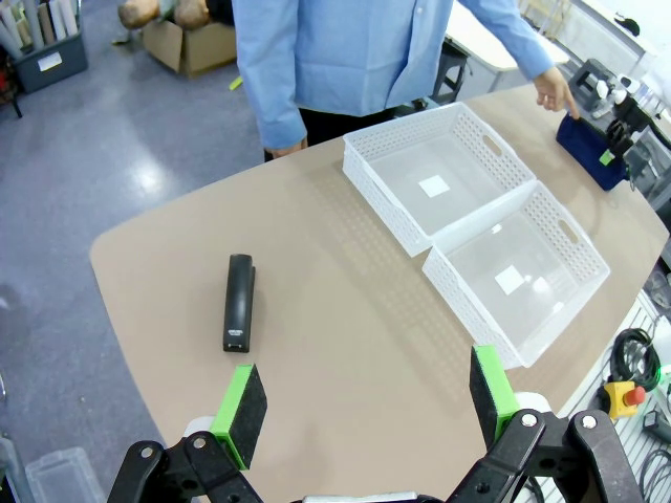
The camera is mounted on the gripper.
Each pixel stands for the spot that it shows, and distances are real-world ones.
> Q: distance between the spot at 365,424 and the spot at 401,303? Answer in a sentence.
The vector from the spot at 365,424 to the spot at 401,303 has a length of 0.177 m.
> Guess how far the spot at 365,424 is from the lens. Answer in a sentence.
Seen from the camera, the spot at 365,424 lies at a depth of 0.440 m.
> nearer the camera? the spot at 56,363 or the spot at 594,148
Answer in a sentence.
Weighing the spot at 56,363 against the spot at 594,148 for camera distance, the nearer is the spot at 594,148.
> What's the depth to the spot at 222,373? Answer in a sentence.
The z-distance from the camera to the spot at 222,373 is 0.439 m.
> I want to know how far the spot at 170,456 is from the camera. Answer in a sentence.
Looking through the camera, the spot at 170,456 is about 0.099 m away.
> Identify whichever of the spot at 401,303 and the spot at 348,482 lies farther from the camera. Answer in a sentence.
Ranking the spot at 401,303 and the spot at 348,482 by depth, the farther comes out as the spot at 401,303.
